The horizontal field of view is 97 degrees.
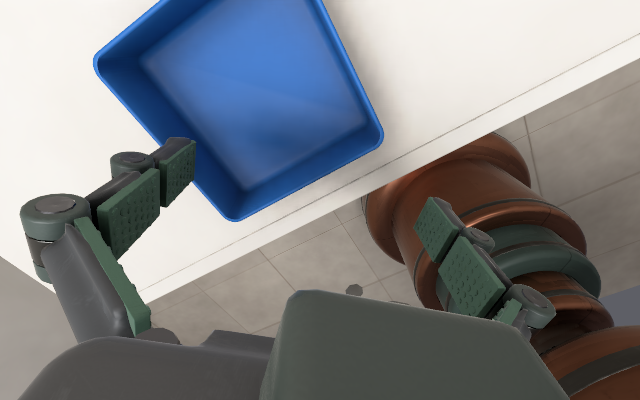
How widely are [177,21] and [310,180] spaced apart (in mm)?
132

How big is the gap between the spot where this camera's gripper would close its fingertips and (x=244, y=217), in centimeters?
7.0

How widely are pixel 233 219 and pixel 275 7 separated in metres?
0.148

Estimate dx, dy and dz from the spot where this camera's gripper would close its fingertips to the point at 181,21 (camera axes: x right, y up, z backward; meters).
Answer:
(-0.087, 0.109, -0.015)

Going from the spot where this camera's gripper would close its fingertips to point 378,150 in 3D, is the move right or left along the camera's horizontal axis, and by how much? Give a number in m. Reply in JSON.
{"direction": "right", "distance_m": 0.053}

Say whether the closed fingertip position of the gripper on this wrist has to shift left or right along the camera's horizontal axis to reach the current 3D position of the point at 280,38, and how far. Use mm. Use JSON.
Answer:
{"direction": "left", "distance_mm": 24}

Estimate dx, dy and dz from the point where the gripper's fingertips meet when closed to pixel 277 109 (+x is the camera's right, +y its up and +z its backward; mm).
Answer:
(-29, 62, -49)

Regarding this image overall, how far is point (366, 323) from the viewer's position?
31 mm

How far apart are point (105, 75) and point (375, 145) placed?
0.167 metres

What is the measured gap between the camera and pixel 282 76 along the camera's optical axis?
0.209 meters

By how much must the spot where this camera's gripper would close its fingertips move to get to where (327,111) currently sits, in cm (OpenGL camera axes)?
(0.9, 6.1, -5.0)

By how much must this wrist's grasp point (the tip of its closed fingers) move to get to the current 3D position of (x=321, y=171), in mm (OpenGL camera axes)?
(4, 13, -28)

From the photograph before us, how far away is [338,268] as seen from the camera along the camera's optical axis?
1261 mm

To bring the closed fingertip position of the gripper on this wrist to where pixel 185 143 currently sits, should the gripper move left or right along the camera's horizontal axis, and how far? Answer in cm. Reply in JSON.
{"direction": "left", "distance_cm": 6.6}

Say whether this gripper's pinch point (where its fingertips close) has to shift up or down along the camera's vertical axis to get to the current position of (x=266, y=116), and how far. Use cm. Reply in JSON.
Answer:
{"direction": "up", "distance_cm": 5.8}

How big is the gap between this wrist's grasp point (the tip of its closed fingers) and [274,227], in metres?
0.116

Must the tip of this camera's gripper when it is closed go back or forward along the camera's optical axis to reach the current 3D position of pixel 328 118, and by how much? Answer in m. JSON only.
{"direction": "forward", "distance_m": 0.053}

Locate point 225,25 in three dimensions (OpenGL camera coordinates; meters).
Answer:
(-0.064, 0.118, -0.193)

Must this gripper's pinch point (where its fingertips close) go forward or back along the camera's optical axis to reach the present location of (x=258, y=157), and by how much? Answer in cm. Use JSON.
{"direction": "forward", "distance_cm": 6.8}

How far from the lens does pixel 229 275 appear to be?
4.165 feet
